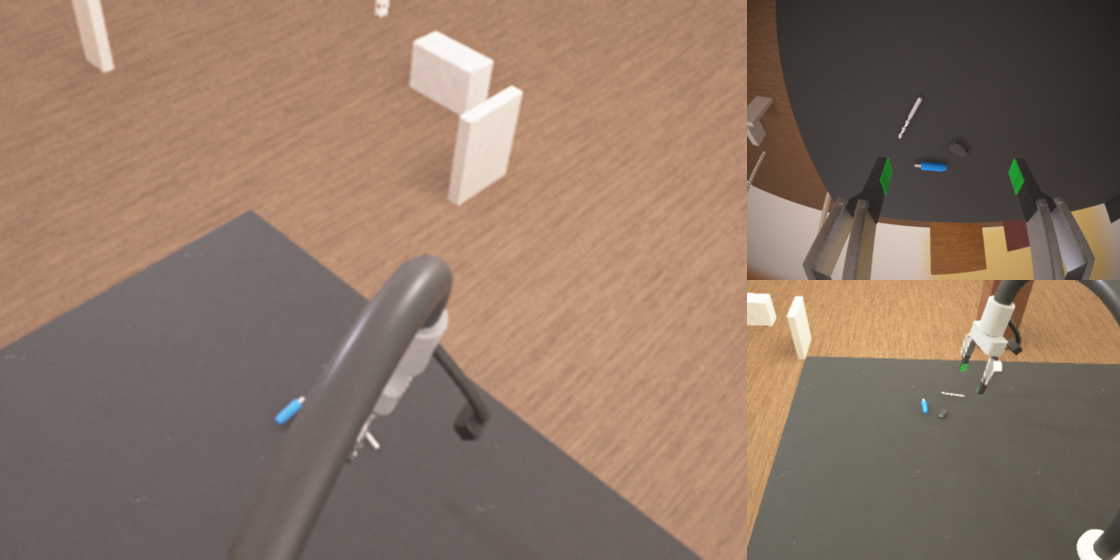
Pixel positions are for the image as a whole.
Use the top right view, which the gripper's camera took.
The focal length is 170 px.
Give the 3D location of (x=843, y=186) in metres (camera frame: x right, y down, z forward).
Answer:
(-0.206, 0.105, 0.344)

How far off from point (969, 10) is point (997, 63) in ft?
0.194

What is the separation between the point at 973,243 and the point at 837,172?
2.508 meters

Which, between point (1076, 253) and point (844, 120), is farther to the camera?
point (844, 120)

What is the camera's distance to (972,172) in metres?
0.299

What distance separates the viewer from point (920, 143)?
0.237 metres

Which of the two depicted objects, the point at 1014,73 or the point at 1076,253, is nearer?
the point at 1076,253

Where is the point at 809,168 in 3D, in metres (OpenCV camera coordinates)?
(-1.794, 0.409, 2.016)

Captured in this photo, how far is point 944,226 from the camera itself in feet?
7.419

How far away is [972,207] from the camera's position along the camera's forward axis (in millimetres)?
446

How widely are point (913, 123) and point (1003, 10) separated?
0.158m

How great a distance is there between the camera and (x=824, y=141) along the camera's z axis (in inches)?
9.06

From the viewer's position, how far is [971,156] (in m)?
0.264

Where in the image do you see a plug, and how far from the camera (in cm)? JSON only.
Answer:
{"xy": [931, 166], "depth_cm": 26.3}

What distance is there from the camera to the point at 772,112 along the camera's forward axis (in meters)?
1.236

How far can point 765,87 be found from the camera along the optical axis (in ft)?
3.309

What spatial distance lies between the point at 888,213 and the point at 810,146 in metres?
0.332

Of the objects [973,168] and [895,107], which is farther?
[973,168]
